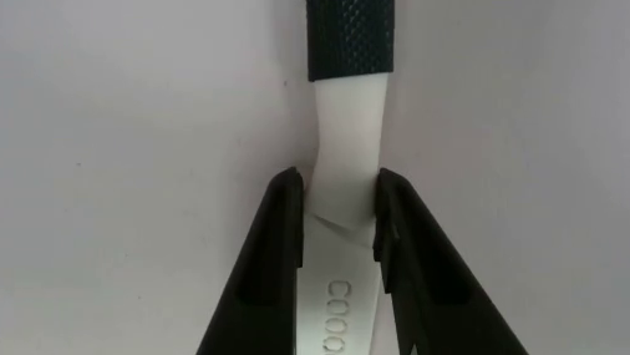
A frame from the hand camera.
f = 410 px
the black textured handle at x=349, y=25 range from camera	0.102 m
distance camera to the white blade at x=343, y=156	0.115 m
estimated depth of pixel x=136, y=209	0.122 m
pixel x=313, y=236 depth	0.125 m
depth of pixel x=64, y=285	0.127 m
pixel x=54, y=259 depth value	0.125 m
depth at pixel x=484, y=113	0.121 m
